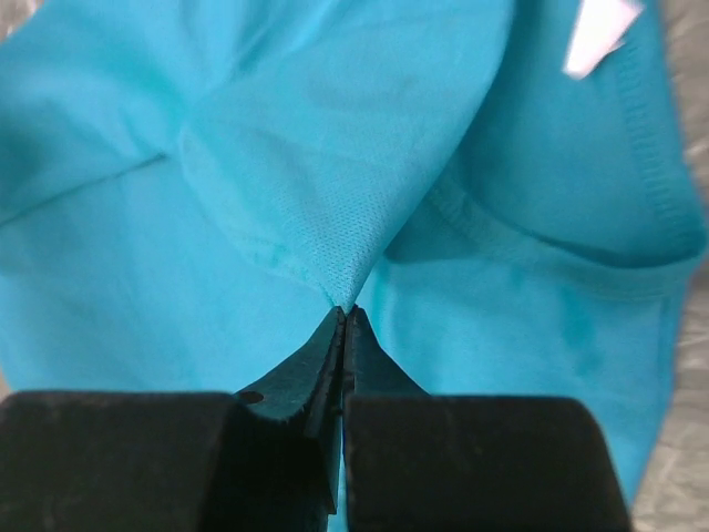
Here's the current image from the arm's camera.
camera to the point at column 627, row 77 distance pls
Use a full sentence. The point at column 627, row 77 has a depth from the camera of 145 millimeters.
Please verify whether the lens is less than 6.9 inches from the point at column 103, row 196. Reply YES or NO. NO.
